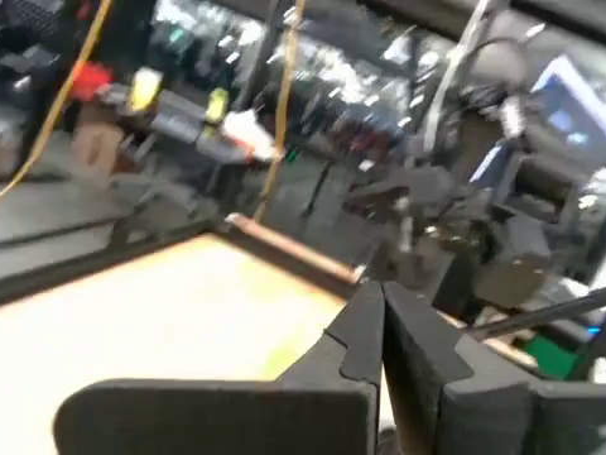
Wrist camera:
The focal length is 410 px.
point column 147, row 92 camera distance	219 cm
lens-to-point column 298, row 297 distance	71 cm
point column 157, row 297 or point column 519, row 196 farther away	point column 157, row 297
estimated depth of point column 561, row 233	42 cm
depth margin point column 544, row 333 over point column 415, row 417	86 cm
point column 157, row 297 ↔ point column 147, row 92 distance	192 cm
